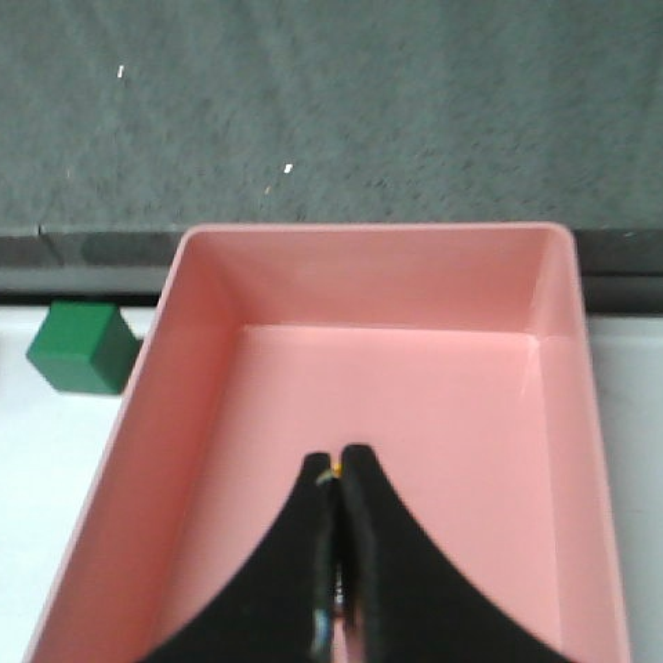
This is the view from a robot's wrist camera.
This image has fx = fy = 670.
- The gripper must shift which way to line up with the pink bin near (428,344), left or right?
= right
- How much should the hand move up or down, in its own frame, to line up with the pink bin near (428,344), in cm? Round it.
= down by 11
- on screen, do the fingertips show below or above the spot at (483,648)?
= above
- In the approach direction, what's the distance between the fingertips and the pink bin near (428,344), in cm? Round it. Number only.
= 33
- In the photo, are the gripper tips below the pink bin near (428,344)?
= yes
